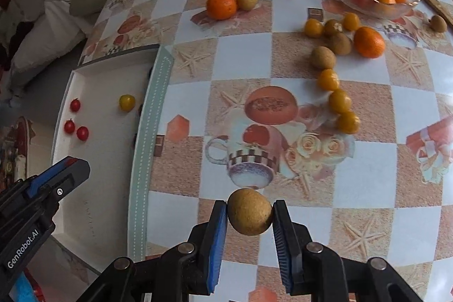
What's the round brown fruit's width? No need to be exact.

About 2 cm.

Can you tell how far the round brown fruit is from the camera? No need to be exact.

About 11 cm.

